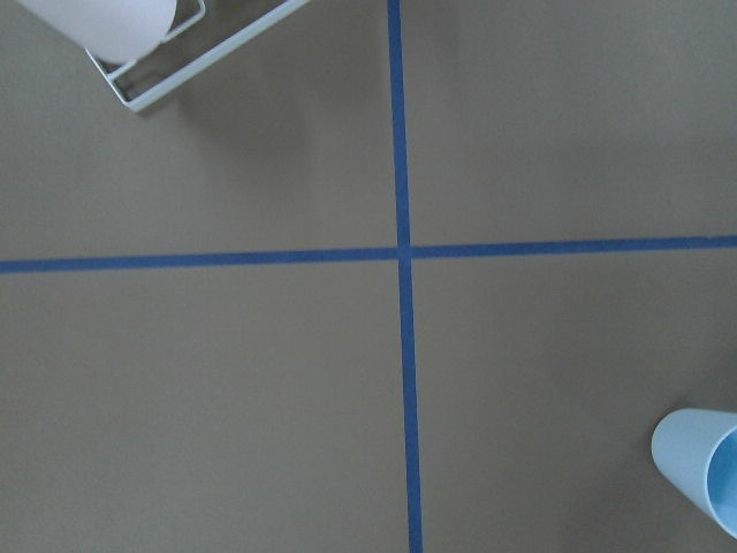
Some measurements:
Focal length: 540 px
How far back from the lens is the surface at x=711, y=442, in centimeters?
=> 33.8
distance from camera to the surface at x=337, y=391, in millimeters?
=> 408
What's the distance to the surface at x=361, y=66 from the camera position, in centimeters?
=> 41.7
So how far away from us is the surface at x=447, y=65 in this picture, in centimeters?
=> 41.7
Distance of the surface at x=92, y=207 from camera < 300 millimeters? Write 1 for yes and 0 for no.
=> 0
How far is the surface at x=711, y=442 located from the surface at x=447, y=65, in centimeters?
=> 32.2
